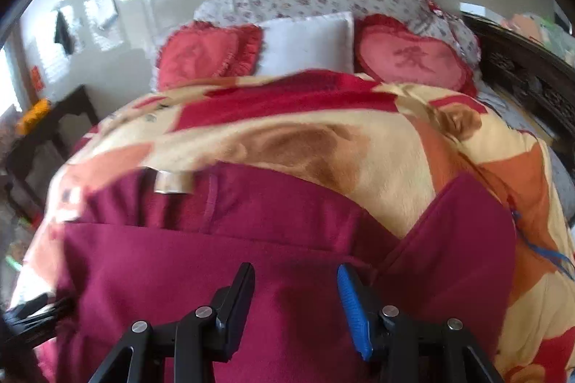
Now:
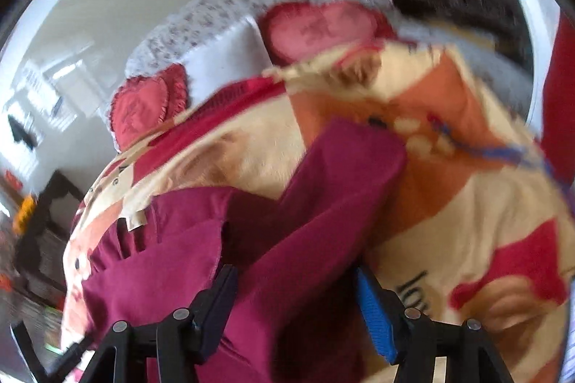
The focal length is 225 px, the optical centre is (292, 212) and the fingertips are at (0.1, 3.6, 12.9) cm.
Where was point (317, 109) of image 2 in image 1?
[444, 149]
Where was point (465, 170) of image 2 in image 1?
[538, 264]
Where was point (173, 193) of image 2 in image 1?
[256, 171]
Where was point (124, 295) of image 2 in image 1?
[121, 269]
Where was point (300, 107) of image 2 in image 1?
[427, 138]
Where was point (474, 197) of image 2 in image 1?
[544, 293]
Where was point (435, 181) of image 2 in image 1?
[520, 265]
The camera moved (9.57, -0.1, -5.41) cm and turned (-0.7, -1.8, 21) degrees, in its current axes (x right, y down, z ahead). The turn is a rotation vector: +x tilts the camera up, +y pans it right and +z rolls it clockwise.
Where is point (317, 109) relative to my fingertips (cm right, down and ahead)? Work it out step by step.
Match in image 1: (444, 149)
Lens distortion: too large to triangulate
Depth ≈ 23.1 cm
Right of the camera ≈ 2.8 cm
Down from the camera ≈ -11.5 cm
From the fingertips = (right, down, depth) - fingertips = (2.8, -11.5, 23.1) - (0.1, 3.6, 12.9) = (2.7, -15.1, 10.2) cm
Would the fingertips close on that exact spot? no
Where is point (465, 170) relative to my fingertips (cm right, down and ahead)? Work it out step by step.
Match in image 1: (538, 264)
Lens distortion: too large to triangulate
Depth ≈ 15.6 cm
Right of the camera ≈ 15.6 cm
Down from the camera ≈ -3.8 cm
From the fingertips = (right, down, depth) - fingertips = (15.6, -3.8, 15.6) - (0.1, 3.6, 12.9) = (15.5, -7.4, 2.7) cm
Would the fingertips close on that exact spot? no
